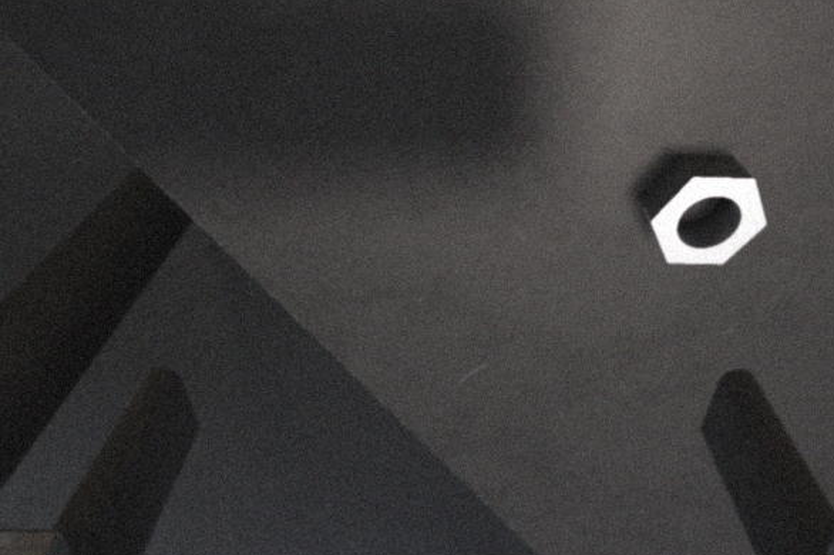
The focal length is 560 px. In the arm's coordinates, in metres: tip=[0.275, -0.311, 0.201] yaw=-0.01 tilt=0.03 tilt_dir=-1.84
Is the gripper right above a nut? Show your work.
Nut: at (712, 226)
Spot straight below the gripper: (454, 156)
Gap right in the picture ≈ 0.088 m
Gap up in the picture ≈ -0.022 m
Picture right, in the arm's axes = (cos(yaw), sin(yaw)) = (cos(-0.01), sin(-0.01)) = (1.000, -0.010)
Picture up, in the arm's axes = (-sin(yaw), cos(yaw)) = (0.010, 1.000)
Move = gap right × picture right + gap up × picture up = 0.088 × (1.000, -0.010) + (-0.022) × (0.010, 1.000) = (0.088, -0.023) m
Goal = tip + move = (0.275, -0.311) + (0.088, -0.023) = (0.363, -0.334) m
Length of the move = √(0.088² + (-0.023)²) = 0.091 m
Lined up (within 0.02 m)? 0.091 ≥ 0.02, so no
